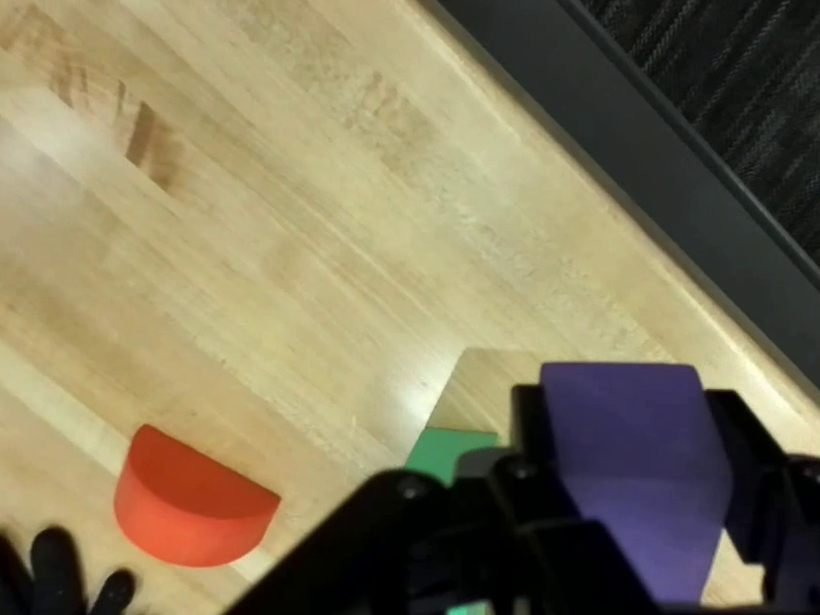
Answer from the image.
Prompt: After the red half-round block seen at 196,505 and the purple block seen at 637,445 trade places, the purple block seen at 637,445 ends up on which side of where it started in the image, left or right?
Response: left

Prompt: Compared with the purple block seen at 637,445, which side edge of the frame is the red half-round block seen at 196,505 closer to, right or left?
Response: left

